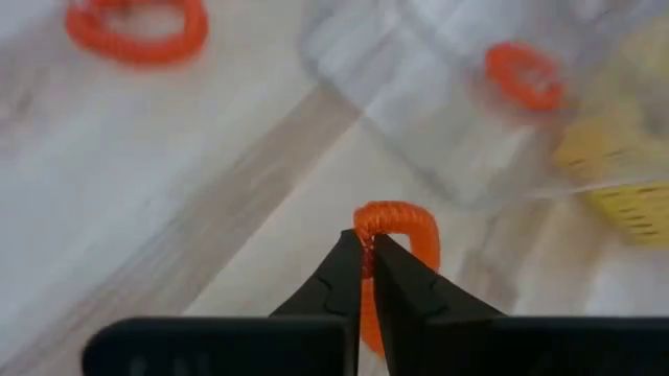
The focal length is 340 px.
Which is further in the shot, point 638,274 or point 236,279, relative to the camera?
point 638,274

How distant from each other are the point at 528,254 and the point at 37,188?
0.783 feet

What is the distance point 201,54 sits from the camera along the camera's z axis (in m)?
0.163

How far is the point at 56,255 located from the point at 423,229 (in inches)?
5.34

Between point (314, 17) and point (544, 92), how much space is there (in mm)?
167

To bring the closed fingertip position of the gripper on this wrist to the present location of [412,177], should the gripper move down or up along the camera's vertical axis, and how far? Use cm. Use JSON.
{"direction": "up", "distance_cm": 2.7}

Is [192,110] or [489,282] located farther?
[489,282]

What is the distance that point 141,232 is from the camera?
5.31 inches

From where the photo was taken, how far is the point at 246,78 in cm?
16.8

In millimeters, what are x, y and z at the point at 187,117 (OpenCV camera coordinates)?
(-68, -34, 153)

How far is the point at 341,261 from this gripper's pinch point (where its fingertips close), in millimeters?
28

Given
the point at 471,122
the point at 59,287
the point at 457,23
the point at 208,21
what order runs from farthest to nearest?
the point at 457,23 > the point at 471,122 > the point at 208,21 > the point at 59,287

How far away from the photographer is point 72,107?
13.9 cm

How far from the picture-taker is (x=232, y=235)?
0.146 m

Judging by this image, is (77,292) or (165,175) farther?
(165,175)

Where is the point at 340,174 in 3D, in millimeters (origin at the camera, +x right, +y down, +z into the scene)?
(2, -8, 170)

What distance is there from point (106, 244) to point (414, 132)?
0.516ft

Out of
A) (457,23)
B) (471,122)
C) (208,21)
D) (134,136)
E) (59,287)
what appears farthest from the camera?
(457,23)

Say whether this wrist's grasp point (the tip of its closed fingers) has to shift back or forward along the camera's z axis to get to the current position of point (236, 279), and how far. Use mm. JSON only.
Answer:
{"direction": "forward", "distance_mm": 32}

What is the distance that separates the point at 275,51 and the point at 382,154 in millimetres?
78

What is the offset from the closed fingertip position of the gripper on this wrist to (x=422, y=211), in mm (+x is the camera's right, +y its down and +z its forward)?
(22, -12, 15)

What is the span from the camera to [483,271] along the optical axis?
0.183m

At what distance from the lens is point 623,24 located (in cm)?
30.2

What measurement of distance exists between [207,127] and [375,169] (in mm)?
85

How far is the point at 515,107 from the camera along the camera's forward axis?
225mm

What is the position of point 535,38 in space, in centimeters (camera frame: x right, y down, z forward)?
(15.1, -11.6, 25.4)

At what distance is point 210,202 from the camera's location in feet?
0.481
